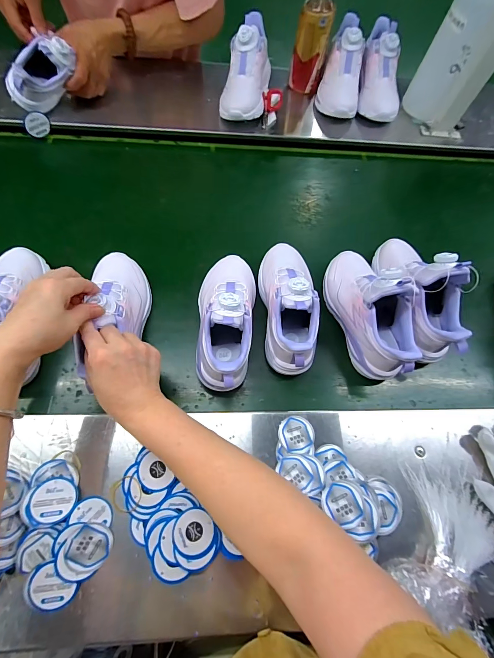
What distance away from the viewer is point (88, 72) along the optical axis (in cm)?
58.6

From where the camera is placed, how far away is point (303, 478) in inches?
15.55

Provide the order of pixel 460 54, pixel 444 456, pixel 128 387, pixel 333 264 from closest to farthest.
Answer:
pixel 128 387
pixel 444 456
pixel 333 264
pixel 460 54

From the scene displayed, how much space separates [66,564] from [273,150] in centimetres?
78.0

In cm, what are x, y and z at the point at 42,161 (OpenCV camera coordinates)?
(-40.5, -33.1, 62.0)

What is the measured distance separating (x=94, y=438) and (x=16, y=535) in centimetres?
18.8

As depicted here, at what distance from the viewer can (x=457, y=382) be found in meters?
0.50

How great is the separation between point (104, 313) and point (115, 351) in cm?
7.8

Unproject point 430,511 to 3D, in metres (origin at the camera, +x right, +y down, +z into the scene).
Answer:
(0.229, 0.227, 0.390)

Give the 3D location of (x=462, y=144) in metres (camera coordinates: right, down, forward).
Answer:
(0.486, -0.417, 0.707)

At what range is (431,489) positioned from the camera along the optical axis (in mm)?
406

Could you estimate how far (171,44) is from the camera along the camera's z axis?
24.58 inches

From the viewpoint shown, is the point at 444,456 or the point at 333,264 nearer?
the point at 444,456

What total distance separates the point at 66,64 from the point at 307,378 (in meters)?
0.69

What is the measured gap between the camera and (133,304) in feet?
1.50

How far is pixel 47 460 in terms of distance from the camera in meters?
0.39

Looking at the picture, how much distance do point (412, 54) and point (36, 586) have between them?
109.7cm

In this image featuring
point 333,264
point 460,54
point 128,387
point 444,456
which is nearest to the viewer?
point 128,387

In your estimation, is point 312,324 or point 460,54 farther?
point 460,54

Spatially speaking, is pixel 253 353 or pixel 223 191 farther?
pixel 223 191

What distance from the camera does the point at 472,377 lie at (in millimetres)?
511

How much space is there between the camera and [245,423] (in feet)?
1.40

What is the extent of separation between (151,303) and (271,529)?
370mm
